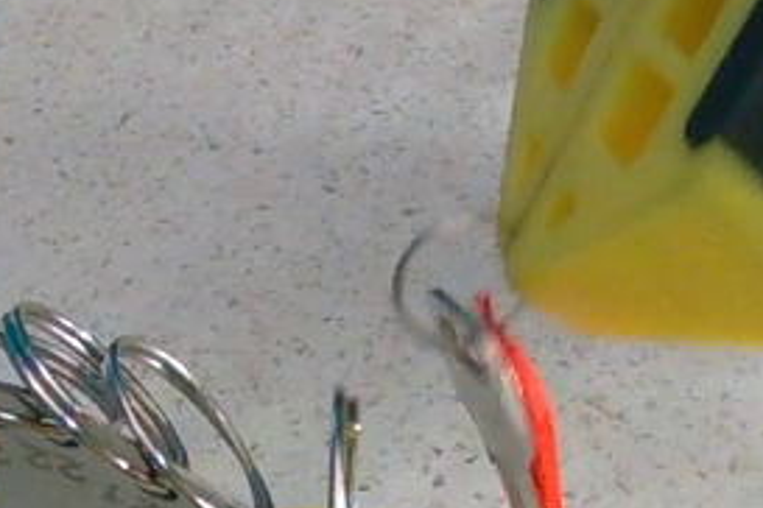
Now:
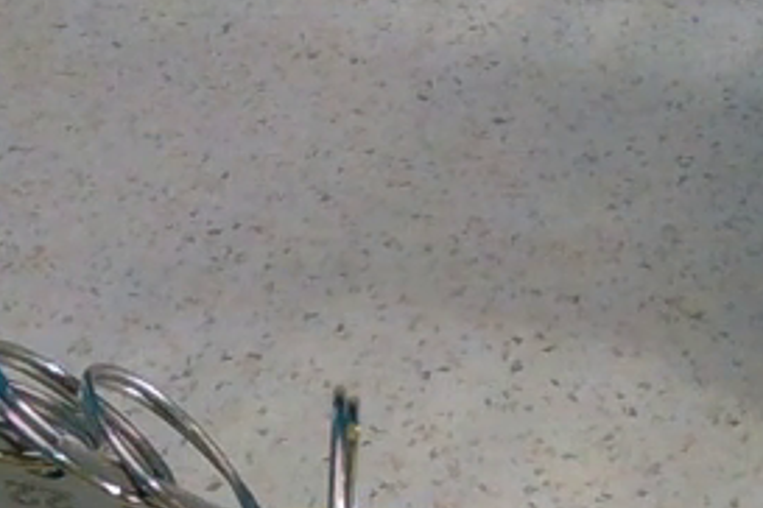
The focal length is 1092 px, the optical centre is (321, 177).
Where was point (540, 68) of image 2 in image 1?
[448, 154]
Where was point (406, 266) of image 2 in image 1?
[320, 375]
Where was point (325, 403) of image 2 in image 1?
out of view
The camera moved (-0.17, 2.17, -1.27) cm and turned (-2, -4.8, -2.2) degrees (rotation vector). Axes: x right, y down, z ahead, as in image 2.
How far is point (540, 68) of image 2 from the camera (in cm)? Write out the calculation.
Same point in image 1: (448, 154)
Lens distortion: small
Without the rotation = (448, 154) rotated by (2, 4.8, 2.2) degrees = (544, 122)
Shift in y = 122 - 68 = 54 px
Pixels from centre = 122 - 177 = -55 px
Depth = (focal length * move down - pixels from centre * move ahead) / shift = (1092 * 2.17 - (-55) * (-1.27)) / 54 = (2369.64 - 69.85) / 54 = 2299.79 / 54 = 42.6 cm
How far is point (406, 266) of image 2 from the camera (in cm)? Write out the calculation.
Same point in image 1: (320, 375)
Lens distortion: small
Without the rotation = (320, 375) rotated by (2, 4.8, 2.2) degrees = (405, 338)
Shift in y = 338 - 266 = 72 px
Pixels from centre = 338 - 177 = 161 px
Depth = (focal length * move down - pixels from centre * move ahead) / shift = (1092 * 2.17 - 161 * (-1.27)) / 72 = (2369.64 - (-204.47)) / 72 = 2574.11 / 72 = 35.8 cm
